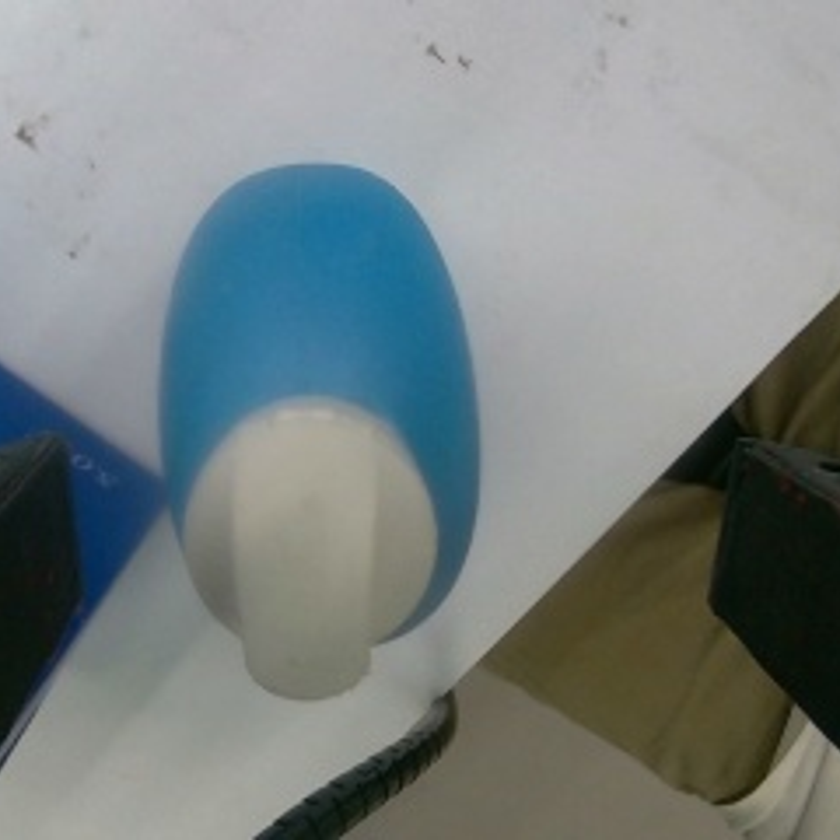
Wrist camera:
The white cap less wide than 58 mm? (Y/N) -> Y
what's the real distance the blue spray bottle seen at (316, 400) to the white cap seen at (309, 523)
[mm] Tell me briefly. -> It's about 20 mm.
